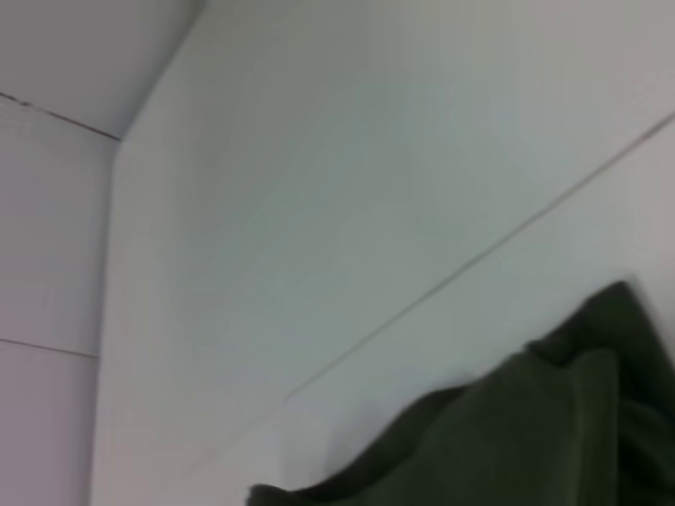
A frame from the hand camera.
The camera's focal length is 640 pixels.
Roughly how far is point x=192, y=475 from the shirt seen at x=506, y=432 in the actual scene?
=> approx. 34.1 cm
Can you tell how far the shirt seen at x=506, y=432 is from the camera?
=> approx. 28.9 cm
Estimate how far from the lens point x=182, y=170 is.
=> approx. 75.9 cm
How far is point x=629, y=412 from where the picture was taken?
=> approx. 24.9 cm
